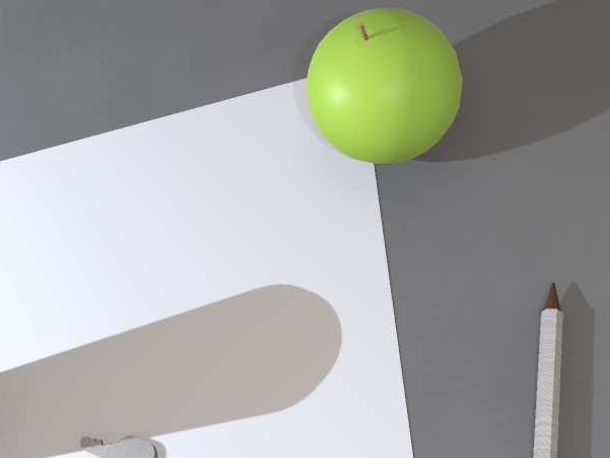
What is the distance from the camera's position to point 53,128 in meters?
0.592

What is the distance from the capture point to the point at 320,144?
0.512 metres

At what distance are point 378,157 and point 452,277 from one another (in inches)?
2.89

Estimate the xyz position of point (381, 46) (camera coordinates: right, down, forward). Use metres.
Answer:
(0.038, -0.090, 0.433)

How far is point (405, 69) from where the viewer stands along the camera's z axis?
42.9cm

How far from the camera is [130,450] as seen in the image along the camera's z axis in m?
0.446

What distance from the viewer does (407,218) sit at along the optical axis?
46.9cm

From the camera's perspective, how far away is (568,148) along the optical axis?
0.459 m

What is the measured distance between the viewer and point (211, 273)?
1.609ft

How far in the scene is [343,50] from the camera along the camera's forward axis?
440mm

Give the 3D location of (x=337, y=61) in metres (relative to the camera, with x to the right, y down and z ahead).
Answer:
(0.016, -0.084, 0.440)

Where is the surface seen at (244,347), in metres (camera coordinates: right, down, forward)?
(-0.032, 0.062, 0.460)

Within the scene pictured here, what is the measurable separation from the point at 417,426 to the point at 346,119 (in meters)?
0.154

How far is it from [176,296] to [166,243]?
1.48 inches

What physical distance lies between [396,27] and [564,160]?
0.368ft

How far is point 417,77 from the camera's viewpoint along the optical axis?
1.412 ft
